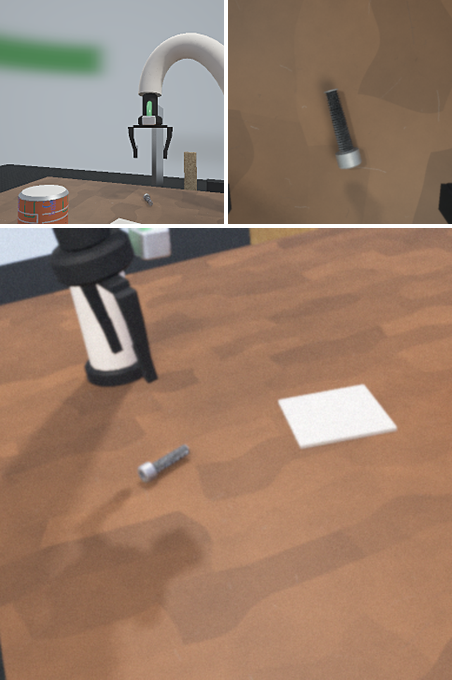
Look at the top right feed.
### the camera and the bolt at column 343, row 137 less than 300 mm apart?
Yes

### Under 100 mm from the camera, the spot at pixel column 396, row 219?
No

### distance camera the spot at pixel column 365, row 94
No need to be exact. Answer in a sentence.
From where the picture was taken, the spot at pixel column 365, row 94 is about 214 mm away.

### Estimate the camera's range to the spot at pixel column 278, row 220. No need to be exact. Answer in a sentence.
The z-distance from the camera to the spot at pixel column 278, row 220 is 221 mm.

